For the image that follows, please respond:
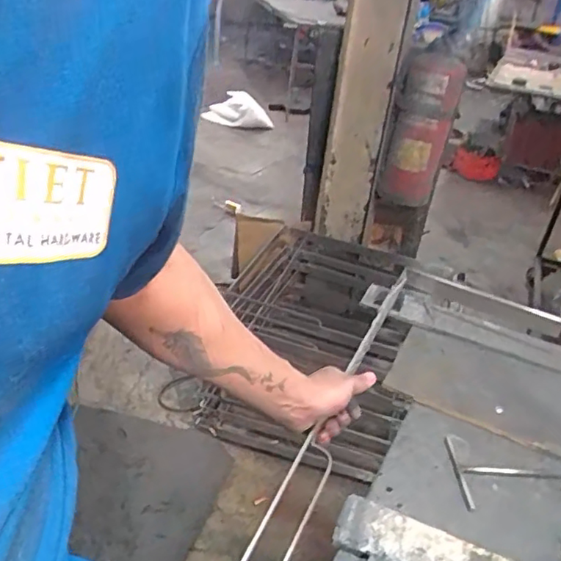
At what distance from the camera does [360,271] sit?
224.6cm

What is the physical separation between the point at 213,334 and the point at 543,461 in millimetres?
432

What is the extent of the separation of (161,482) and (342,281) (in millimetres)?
1015

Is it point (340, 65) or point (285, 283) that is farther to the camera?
point (285, 283)

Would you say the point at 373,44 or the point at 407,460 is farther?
the point at 373,44

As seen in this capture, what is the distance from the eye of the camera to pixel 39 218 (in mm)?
195

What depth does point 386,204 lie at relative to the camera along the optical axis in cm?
233.9

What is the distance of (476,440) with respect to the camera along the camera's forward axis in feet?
2.281

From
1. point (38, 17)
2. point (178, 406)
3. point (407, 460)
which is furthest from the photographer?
point (178, 406)

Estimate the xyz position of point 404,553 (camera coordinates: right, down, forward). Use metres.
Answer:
(0.120, 0.264, 0.563)

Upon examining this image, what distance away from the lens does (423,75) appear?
1.734 meters

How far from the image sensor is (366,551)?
1.838 feet

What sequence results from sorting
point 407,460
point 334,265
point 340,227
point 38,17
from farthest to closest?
1. point 334,265
2. point 340,227
3. point 407,460
4. point 38,17

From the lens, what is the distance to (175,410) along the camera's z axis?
187.3 cm

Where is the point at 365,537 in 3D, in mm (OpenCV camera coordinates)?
(83, 251, 569)

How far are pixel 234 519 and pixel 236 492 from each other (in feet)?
0.259

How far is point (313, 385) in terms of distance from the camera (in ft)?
2.104

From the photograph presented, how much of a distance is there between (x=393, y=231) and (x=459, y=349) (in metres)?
1.473

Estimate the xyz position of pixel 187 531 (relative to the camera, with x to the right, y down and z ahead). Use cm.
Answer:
(-24.6, 66.6, 154.0)

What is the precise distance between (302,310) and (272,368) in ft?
5.552

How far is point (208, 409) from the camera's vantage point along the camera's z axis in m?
1.859

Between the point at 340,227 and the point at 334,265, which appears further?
the point at 334,265

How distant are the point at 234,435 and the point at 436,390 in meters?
1.106
